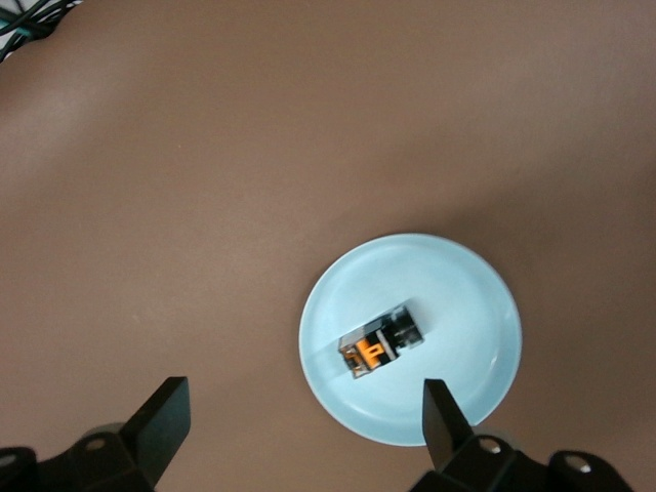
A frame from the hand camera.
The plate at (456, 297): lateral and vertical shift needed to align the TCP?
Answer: Right by 4.6 inches, up by 0.2 inches.
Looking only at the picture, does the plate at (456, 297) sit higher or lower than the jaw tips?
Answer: Higher.
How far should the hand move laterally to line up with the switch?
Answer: Right by 1.9 inches.
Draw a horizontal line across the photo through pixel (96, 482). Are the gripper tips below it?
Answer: No.
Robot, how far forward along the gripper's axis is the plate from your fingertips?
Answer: Approx. 6.9 inches.
